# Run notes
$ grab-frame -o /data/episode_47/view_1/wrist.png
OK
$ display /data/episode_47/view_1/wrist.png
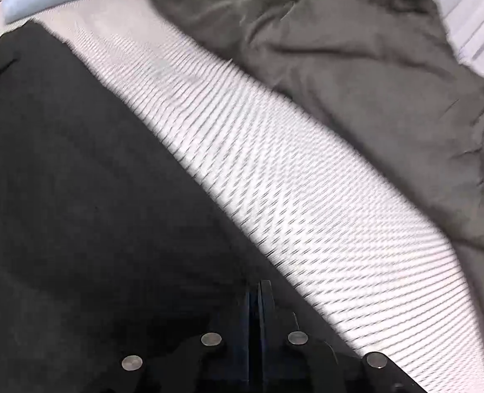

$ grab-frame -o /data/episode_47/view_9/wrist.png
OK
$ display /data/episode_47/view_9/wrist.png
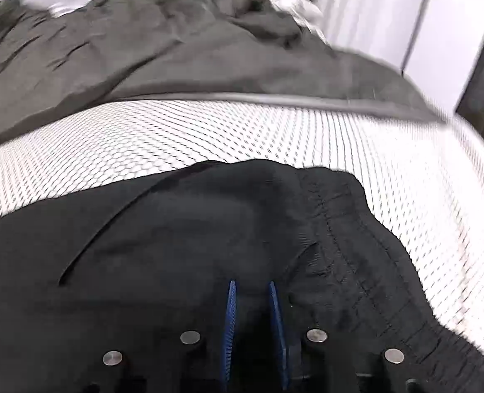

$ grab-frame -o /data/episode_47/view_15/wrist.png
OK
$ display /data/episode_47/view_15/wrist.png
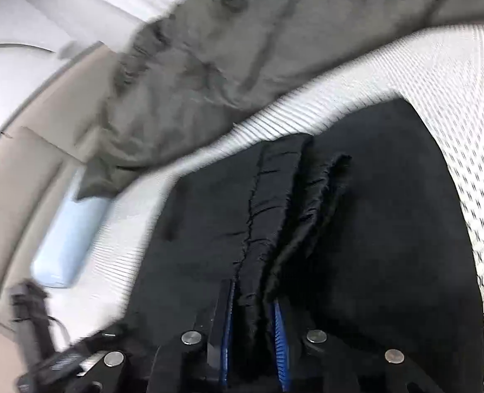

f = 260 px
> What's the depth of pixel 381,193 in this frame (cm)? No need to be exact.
16
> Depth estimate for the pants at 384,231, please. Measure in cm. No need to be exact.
14
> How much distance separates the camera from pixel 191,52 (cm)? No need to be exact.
56
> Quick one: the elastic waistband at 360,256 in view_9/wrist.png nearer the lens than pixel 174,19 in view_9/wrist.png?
Yes
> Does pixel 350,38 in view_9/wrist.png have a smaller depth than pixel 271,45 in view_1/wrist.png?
No
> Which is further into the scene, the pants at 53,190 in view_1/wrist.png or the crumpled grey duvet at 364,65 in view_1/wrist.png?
crumpled grey duvet
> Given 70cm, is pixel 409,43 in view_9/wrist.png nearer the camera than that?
No
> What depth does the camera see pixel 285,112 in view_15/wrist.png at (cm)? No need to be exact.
37
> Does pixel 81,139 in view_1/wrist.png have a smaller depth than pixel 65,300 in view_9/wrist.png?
No
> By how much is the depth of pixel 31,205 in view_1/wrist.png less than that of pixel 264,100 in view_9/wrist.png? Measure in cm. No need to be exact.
16
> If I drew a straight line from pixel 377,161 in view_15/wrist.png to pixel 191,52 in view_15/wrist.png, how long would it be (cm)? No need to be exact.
55
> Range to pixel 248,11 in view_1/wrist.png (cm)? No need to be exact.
31
